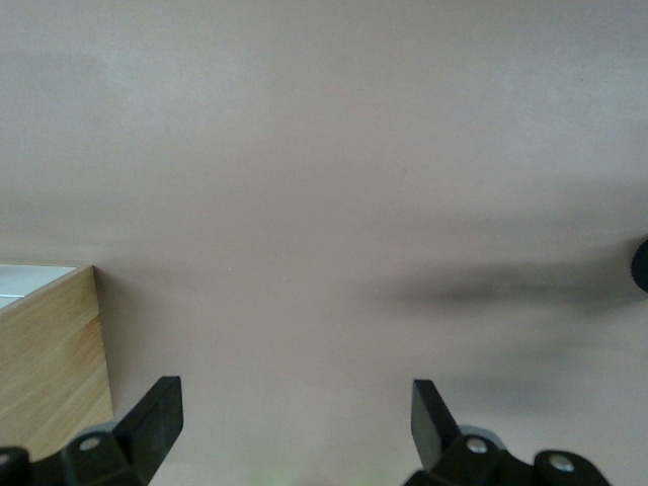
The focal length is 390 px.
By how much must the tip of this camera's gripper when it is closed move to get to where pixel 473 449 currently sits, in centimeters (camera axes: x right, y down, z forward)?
(5.0, -0.5, -6.0)

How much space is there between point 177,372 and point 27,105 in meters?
0.412

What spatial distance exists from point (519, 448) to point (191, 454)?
532 mm

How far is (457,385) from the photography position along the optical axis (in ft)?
1.943

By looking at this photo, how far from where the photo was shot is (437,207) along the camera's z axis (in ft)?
1.695

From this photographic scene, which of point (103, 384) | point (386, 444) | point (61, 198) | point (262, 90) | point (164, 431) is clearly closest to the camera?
point (164, 431)

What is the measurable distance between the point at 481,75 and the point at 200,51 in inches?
13.37

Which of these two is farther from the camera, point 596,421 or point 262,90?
point 596,421

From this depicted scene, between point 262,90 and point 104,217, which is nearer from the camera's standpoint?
point 262,90

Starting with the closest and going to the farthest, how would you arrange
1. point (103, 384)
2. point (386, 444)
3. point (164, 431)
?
1. point (164, 431)
2. point (103, 384)
3. point (386, 444)

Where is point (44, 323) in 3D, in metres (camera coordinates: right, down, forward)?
(-0.332, 0.093, 0.456)

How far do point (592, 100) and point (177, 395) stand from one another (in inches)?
21.88

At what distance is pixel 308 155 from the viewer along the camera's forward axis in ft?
1.643

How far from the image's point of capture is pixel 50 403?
18.61 inches

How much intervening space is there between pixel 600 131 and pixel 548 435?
0.464 m

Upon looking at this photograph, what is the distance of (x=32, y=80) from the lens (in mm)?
481

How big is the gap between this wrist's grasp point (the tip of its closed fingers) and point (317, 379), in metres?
0.453

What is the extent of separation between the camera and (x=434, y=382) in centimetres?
59.1

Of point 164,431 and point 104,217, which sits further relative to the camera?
point 104,217

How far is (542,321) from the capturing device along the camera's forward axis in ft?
1.837

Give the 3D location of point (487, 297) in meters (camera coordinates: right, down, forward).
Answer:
(0.227, 0.074, 0.551)

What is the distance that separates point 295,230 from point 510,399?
420mm

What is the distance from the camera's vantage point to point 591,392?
23.27 inches

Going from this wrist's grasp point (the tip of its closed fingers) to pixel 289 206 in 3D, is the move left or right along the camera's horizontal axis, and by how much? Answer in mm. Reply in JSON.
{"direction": "left", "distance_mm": 39}

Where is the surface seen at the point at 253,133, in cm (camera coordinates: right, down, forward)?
(-9.2, -14.1, 49.4)

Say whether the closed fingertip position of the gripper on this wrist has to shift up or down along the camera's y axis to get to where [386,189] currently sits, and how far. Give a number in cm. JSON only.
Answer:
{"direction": "up", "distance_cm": 13.1}

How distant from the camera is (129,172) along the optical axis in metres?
0.510
